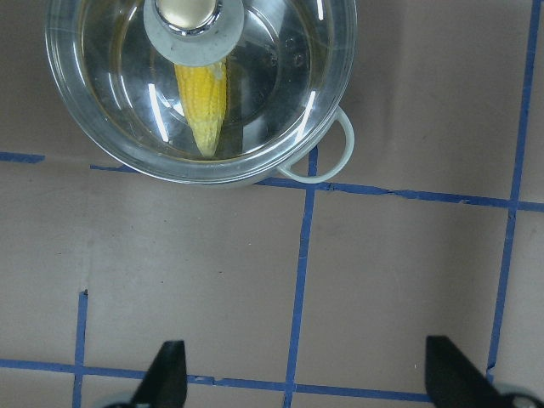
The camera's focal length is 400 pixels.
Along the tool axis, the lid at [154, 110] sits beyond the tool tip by 9.8 inches.
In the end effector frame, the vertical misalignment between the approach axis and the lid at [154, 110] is 4.9 inches up.
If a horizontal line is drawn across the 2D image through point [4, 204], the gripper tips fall below it.
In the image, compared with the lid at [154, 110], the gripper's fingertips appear lower.
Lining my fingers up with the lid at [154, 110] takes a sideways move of 5.2 inches to the left.
